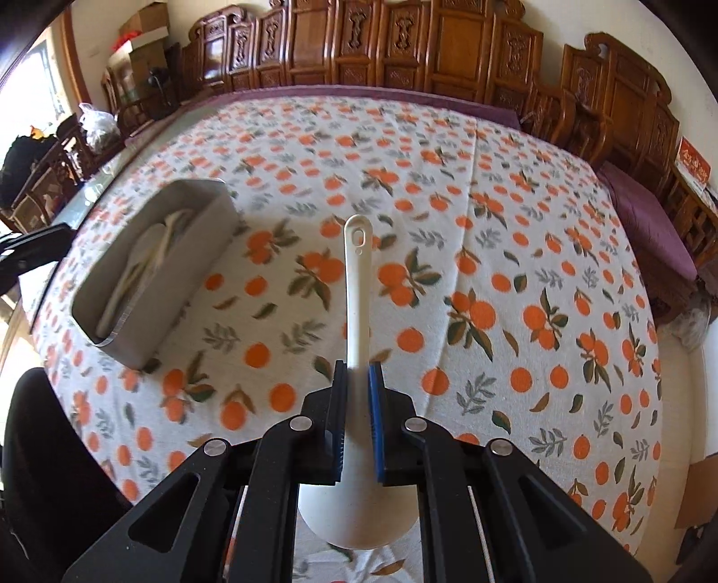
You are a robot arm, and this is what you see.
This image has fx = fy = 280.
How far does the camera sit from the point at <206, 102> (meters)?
1.109 meters.
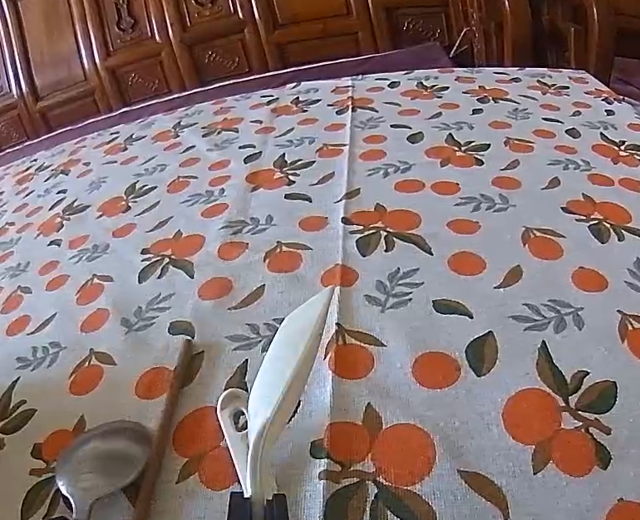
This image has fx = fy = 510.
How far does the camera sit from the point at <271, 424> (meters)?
0.129 meters.
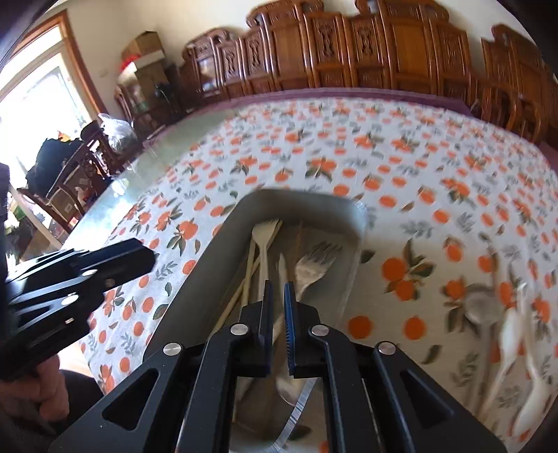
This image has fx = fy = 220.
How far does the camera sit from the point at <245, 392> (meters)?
0.141 meters.
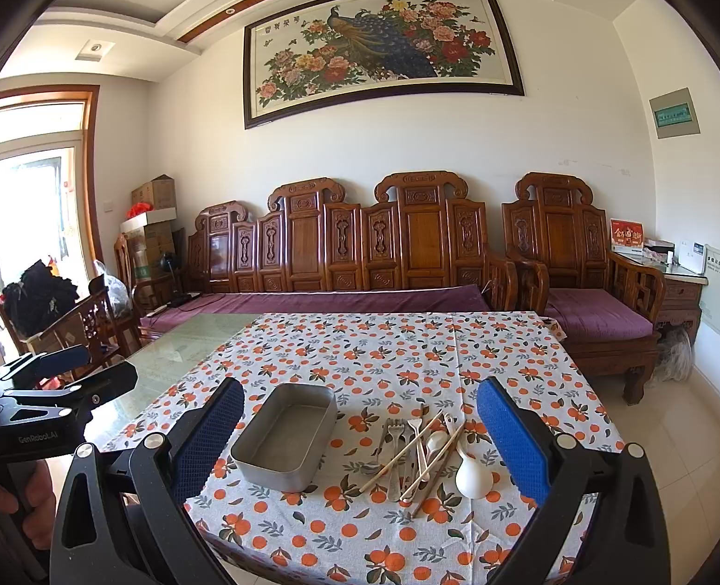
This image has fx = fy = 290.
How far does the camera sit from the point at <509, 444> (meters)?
0.079 meters.
